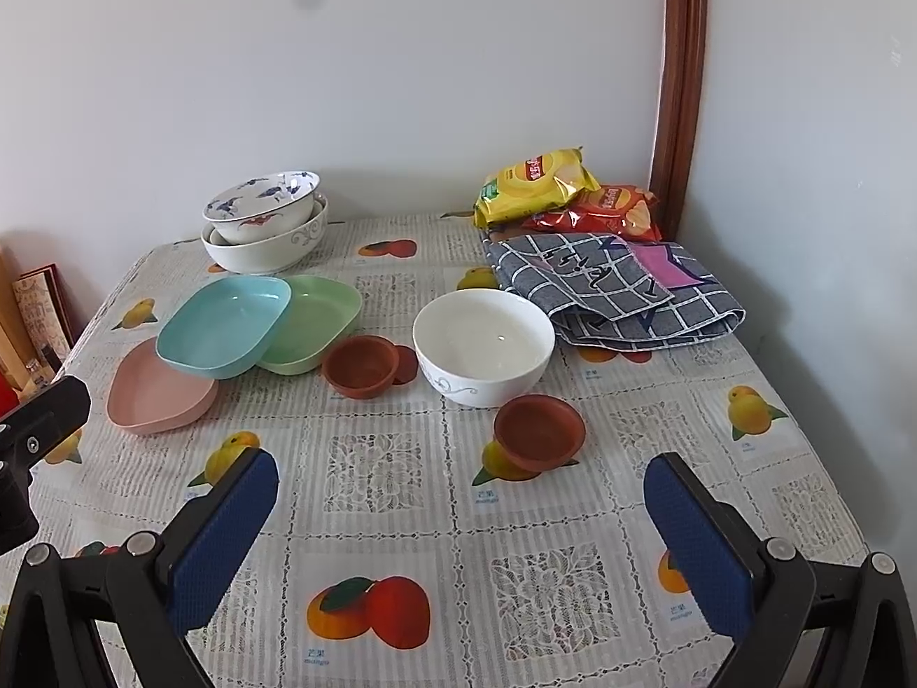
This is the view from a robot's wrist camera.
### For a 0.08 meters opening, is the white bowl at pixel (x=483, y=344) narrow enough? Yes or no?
no

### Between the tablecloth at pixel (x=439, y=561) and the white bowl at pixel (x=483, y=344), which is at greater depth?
the white bowl

